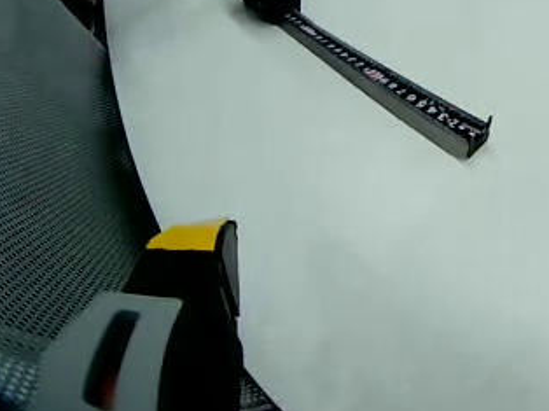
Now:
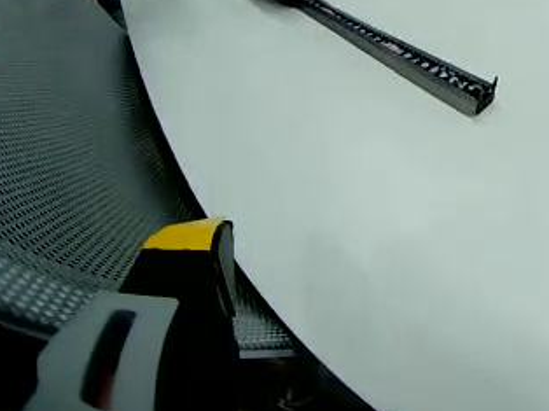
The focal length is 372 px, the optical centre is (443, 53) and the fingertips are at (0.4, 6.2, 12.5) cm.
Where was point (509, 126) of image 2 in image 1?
[504, 167]
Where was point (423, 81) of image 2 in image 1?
[410, 117]
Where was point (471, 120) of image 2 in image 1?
[462, 164]
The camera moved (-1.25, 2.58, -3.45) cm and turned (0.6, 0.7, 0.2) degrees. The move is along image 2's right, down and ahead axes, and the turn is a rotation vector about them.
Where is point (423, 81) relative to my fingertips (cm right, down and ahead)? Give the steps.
Match in image 1: (410, 117)
Lens distortion: small
Without the rotation = (410, 117) rotated by (-0.6, -0.7, -0.2) degrees = (406, 121)
Shift in y = 121 − 81 = 40 px
Pixels from centre = 121 − 53 = 68 px
Depth = (focal length × move down − pixels from centre × move ahead) ÷ shift = (372 × 2.58 − 68 × (-3.45)) ÷ 40 = (959.76 − (-234.6)) ÷ 40 = 1194.36 ÷ 40 = 29.9 cm
Right of the camera = (x − centre x) × depth ÷ focal length = (423 − 443) × 29.9 ÷ 372 = -1.6 cm
Down from the camera = (y − centre y) × depth ÷ focal length = (81 − 53) × 29.9 ÷ 372 = 2.3 cm
Offset = (right, down, depth) − fingertips = (-1.6, 2.3, 29.9) − (0.4, 6.2, 12.5) = (-2.0, -3.9, 17.4) cm
Would the fingertips close on that exact spot? no
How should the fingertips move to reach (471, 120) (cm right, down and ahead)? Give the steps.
Match in image 1: (462, 164)
Lens distortion: small
Without the rotation = (462, 164) rotated by (-0.6, -0.7, -0.2) degrees = (458, 168)
Shift in y = 168 − 120 = 48 px
Pixels from centre = 168 − 53 = 115 px
Depth = (focal length × move down − pixels from centre × move ahead) ÷ shift = (372 × 2.58 − 115 × (-3.45)) ÷ 48 = (959.76 − (-396.75)) ÷ 48 = 1356.51 ÷ 48 = 28.3 cm
Right of the camera = (x − centre x) × depth ÷ focal length = (471 − 443) × 28.3 ÷ 372 = 2.1 cm
Down from the camera = (y − centre y) × depth ÷ focal length = (120 − 53) × 28.3 ÷ 372 = 5.1 cm
Offset = (right, down, depth) − fingertips = (2.1, 5.1, 28.3) − (0.4, 6.2, 12.5) = (1.7, -1.1, 15.8) cm
Would the fingertips close on that exact spot? no
